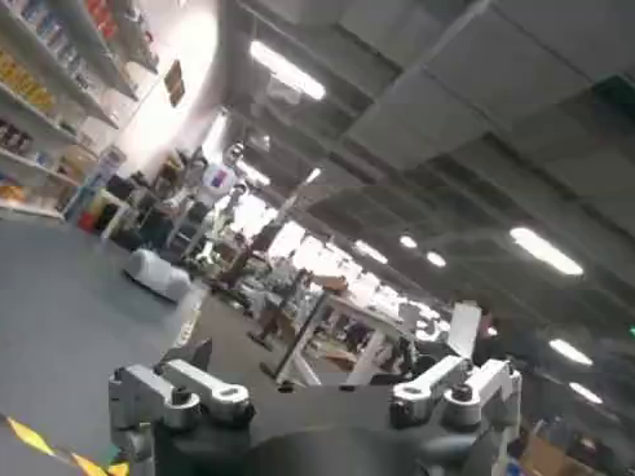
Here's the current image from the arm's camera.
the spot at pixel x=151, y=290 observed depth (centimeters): 404.9
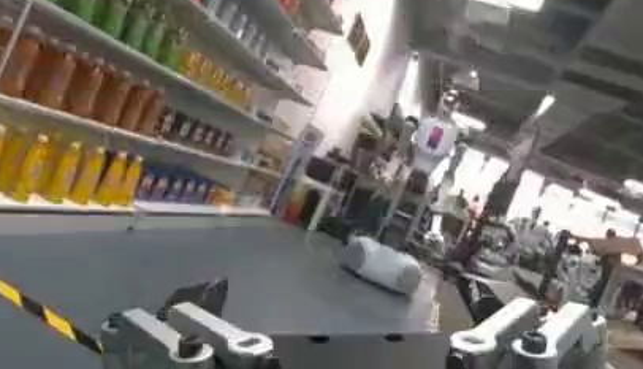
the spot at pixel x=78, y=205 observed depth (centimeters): 217.5
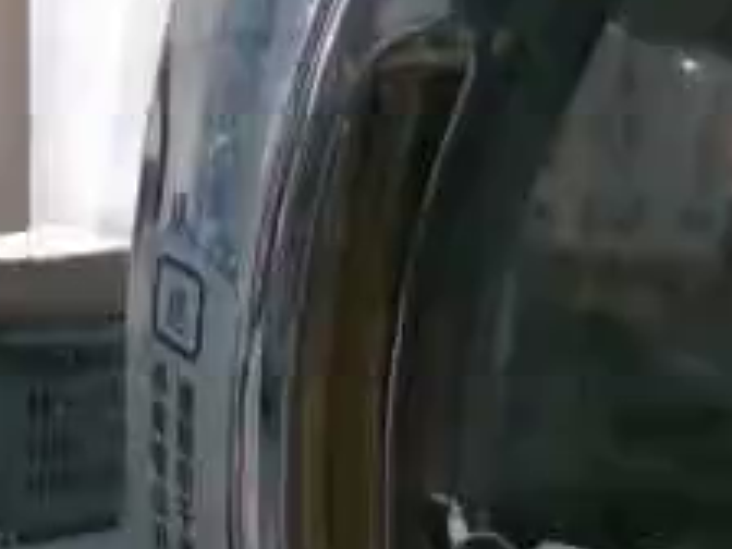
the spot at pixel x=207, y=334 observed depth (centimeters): 25.4
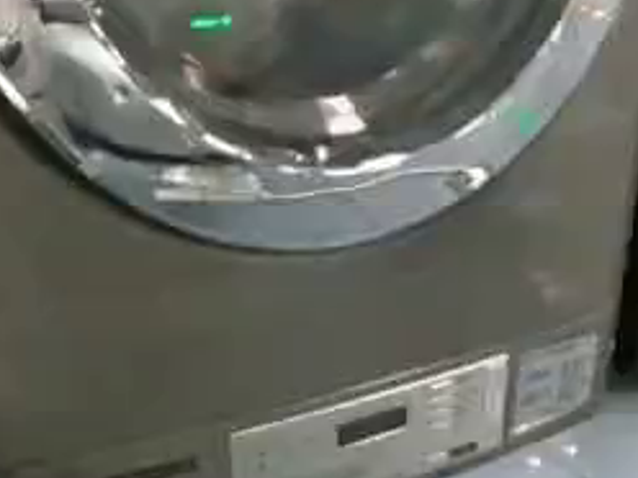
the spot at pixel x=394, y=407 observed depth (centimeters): 77.3
